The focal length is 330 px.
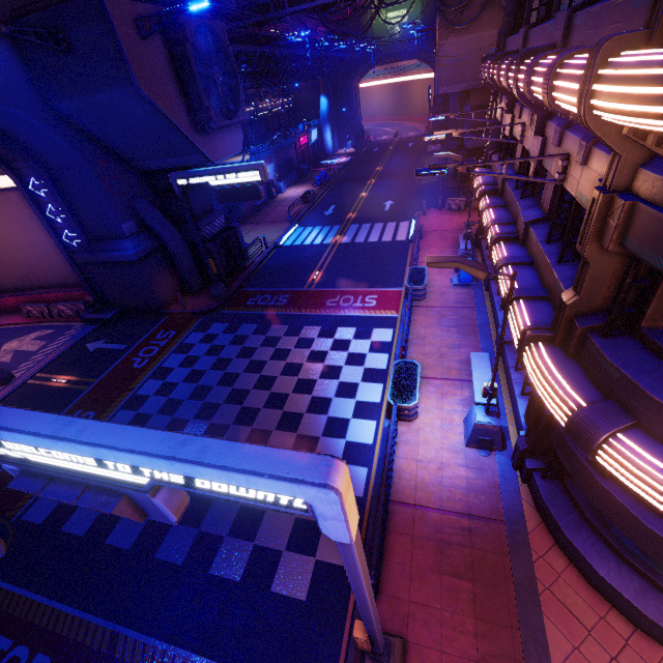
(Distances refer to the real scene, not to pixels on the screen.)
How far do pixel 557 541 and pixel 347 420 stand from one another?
6.64 m

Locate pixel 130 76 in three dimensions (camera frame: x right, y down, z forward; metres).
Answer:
(-7.88, -9.98, 12.96)

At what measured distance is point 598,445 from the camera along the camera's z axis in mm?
5219

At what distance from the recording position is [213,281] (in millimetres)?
20375

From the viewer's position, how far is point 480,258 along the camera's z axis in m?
19.9

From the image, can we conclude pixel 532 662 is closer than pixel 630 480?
No

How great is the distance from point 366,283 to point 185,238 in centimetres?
1201

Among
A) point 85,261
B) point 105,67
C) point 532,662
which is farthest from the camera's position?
point 85,261

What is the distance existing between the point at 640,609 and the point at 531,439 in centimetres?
349

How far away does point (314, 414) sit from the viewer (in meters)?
12.6

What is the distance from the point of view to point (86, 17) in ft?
39.7

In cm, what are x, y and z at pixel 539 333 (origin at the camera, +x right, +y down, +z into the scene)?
(431, 3, 687)

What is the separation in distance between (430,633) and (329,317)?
42.4ft

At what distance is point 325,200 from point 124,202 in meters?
21.3

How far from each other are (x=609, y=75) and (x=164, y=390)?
16513 mm

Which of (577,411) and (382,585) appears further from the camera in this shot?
(382,585)

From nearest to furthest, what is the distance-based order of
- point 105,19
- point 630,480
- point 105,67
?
point 630,480, point 105,19, point 105,67

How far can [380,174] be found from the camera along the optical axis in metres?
40.8

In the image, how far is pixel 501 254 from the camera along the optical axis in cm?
1026

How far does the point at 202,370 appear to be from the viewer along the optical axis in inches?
617

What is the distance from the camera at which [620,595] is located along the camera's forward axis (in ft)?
22.1

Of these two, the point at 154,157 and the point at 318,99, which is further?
the point at 318,99

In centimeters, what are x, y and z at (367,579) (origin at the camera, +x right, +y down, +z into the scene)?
(43, 300, 401)
